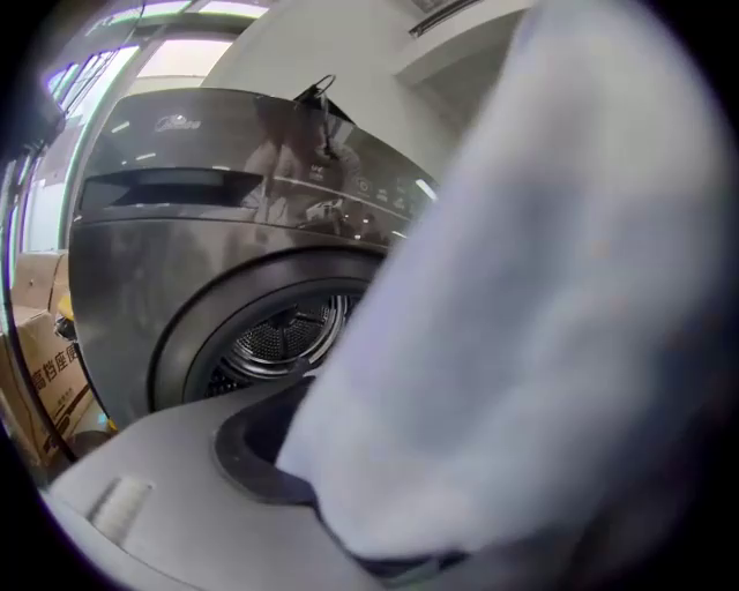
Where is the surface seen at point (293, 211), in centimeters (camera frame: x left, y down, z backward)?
(6.7, -7.0, -13.3)

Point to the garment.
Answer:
(520, 301)

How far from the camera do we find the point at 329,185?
0.15 meters

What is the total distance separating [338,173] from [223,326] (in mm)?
178

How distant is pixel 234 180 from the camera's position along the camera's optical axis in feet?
0.33

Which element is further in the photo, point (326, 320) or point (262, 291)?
point (326, 320)

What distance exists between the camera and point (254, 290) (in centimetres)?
13.5

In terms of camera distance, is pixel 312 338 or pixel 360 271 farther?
pixel 312 338

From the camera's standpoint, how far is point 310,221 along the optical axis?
143 mm

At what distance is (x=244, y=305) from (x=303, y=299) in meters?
0.06

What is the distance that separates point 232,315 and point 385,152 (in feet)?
0.79

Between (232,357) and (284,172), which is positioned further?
(232,357)

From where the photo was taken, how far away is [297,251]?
0.14 m

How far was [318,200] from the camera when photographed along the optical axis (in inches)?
5.63

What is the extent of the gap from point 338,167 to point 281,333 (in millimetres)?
610

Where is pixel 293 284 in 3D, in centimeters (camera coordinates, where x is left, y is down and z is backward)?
(7.4, -0.9, -15.6)

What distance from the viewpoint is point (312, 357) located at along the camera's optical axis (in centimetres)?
67.1

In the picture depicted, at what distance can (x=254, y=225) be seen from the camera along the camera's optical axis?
11.8 centimetres
